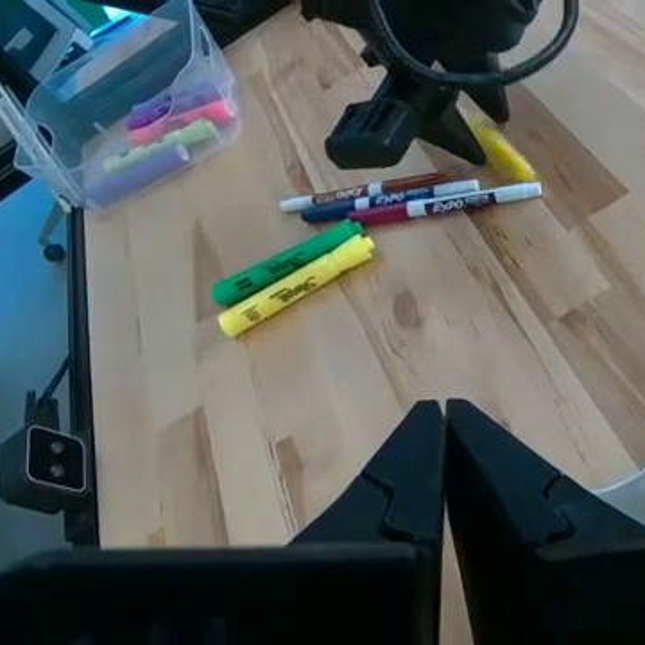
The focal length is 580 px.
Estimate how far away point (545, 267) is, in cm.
34.6
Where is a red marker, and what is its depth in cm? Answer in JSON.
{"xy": [522, 190], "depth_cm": 37.3}
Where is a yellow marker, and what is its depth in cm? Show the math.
Pixel: (352, 253)
Edge pixels: (223, 327), (372, 241)
Apparent span = √((372 - 223)² + (327 - 241)²) = 172 px
Physical span ≈ 12.1 cm
Distance from the camera = focal length · physical span / apparent span = 580 · 12.1 / 172 = 40.8 cm
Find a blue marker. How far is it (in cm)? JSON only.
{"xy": [332, 212], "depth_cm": 43.0}
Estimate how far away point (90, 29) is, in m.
0.639
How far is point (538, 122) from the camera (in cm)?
40.4
